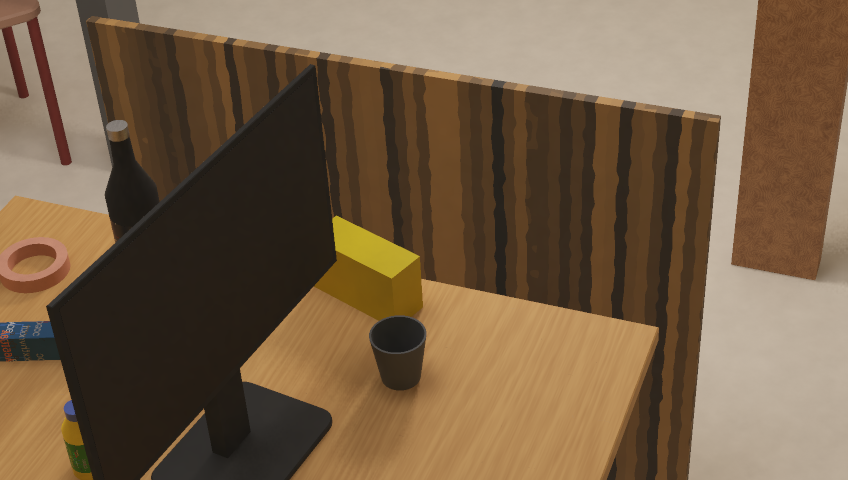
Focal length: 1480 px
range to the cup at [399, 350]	2.11m
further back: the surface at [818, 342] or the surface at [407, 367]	The surface at [818, 342]
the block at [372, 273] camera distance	2.15m
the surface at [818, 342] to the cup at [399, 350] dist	1.39m
